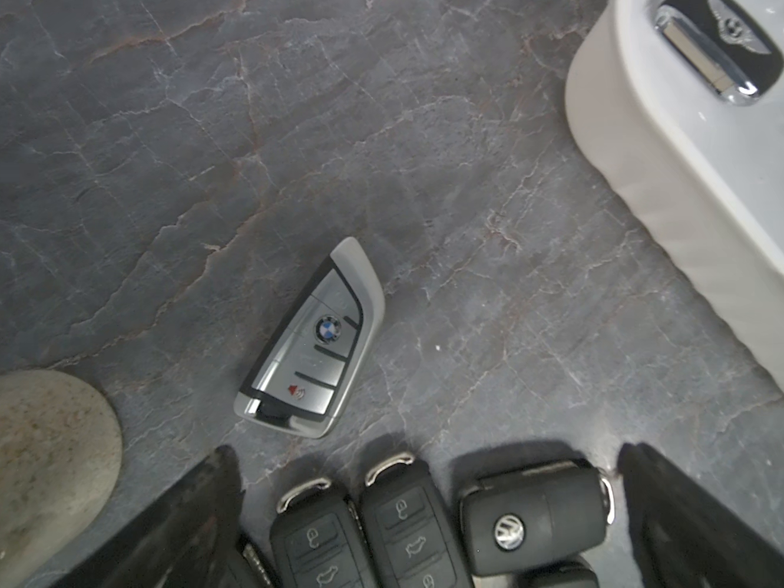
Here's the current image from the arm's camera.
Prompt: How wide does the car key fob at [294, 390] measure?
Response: 3.6 cm.

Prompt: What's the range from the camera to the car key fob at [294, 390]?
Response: 15.7 cm.

